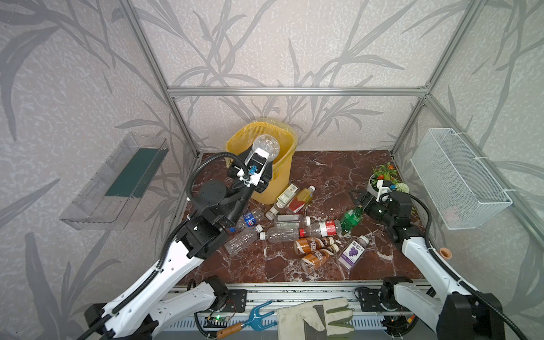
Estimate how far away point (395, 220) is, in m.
0.642
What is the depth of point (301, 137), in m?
1.201
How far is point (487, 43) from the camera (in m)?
0.700
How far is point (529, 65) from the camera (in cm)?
58.3
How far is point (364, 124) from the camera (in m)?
1.138
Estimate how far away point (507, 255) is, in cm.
64.2
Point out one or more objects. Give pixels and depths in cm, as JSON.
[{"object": "white wire mesh basket", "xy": [466, 191], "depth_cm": 63.3}, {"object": "white green work glove", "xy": [321, 318], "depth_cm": 70.6}, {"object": "green circuit board", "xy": [221, 320], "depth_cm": 71.7}]
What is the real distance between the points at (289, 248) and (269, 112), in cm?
66.4
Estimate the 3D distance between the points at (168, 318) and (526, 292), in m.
0.964
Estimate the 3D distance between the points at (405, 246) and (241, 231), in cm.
60.7
